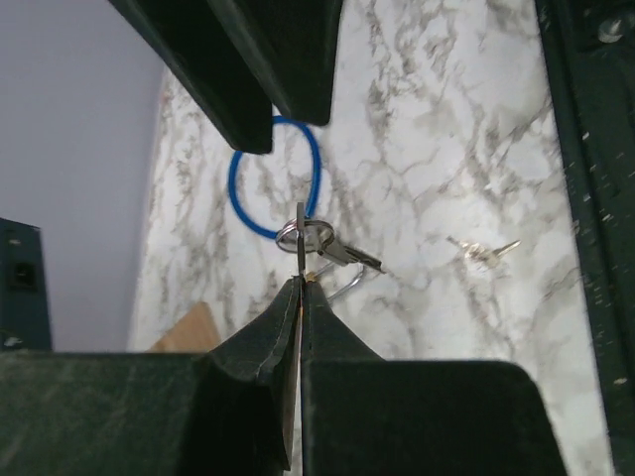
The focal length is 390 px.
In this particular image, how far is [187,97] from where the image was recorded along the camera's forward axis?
0.806 meters

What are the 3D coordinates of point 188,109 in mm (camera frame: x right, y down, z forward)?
(-271, -273, 792)

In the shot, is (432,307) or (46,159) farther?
(46,159)

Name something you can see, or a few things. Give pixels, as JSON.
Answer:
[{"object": "ring", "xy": [312, 237]}]

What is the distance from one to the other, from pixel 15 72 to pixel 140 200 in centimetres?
28.7

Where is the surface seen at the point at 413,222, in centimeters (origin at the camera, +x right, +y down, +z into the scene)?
(11.4, -2.5, 47.5)

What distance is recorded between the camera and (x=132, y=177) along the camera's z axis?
795mm

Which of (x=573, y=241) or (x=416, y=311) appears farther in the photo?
(x=416, y=311)

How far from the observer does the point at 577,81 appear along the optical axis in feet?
1.349

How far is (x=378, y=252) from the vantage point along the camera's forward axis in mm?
491

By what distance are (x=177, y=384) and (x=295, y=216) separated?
54.6 centimetres

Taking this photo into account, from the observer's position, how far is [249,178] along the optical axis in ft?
2.132

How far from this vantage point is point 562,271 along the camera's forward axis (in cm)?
37.9

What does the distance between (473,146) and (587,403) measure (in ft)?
0.941

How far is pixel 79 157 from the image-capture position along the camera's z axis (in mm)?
706

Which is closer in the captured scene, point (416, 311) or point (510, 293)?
point (510, 293)

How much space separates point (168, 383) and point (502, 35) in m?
0.560

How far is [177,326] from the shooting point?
0.645 metres
